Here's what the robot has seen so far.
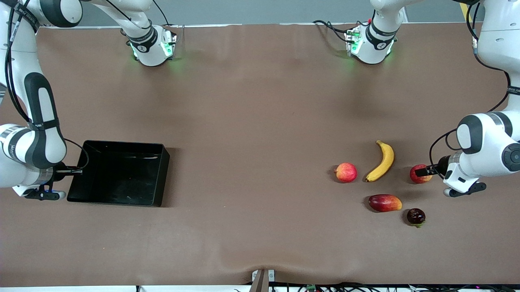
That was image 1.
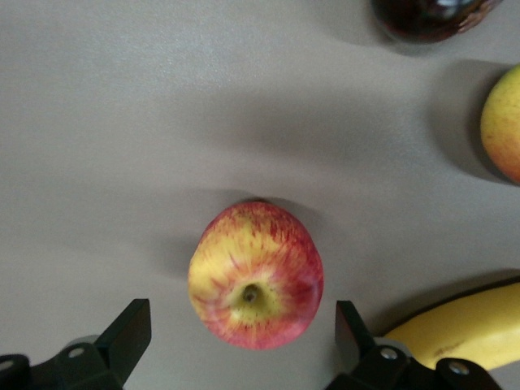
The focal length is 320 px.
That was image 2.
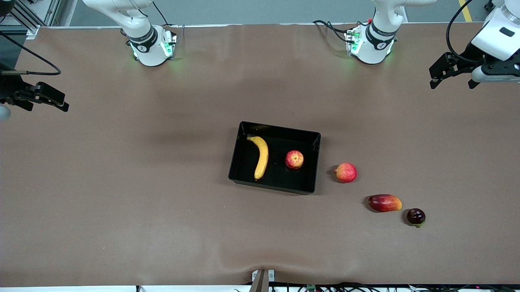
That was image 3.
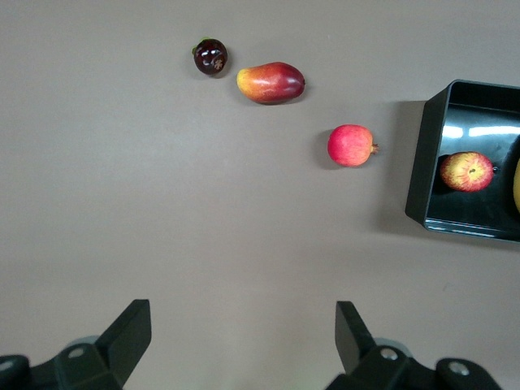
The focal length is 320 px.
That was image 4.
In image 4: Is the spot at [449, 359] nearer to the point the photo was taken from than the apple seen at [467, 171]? yep
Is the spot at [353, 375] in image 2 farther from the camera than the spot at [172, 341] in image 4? nope
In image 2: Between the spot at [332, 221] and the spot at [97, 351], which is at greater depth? spot at [332, 221]
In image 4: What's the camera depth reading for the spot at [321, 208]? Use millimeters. 617
